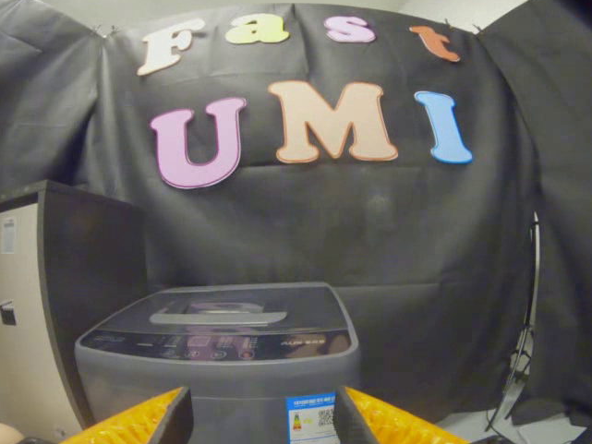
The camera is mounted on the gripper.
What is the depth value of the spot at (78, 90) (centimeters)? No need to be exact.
Around 73 cm.
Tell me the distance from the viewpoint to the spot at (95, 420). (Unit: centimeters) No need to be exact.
Around 26 cm.
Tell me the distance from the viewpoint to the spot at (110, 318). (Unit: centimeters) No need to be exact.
Around 38 cm.
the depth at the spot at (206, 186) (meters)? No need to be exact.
Around 0.78 m.
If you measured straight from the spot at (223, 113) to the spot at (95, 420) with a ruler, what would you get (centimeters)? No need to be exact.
Around 87 cm.
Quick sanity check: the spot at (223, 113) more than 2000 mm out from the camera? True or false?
False.
